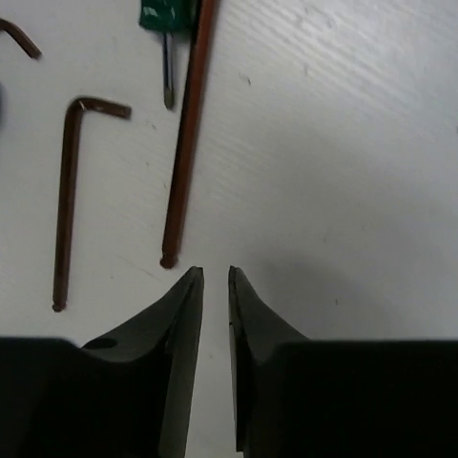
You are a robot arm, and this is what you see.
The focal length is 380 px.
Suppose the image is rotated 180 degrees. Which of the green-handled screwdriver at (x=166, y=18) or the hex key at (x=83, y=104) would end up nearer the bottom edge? the green-handled screwdriver
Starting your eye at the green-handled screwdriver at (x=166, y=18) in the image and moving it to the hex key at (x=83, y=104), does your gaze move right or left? left
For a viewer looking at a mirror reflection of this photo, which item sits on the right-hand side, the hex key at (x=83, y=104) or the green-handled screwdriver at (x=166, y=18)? the hex key
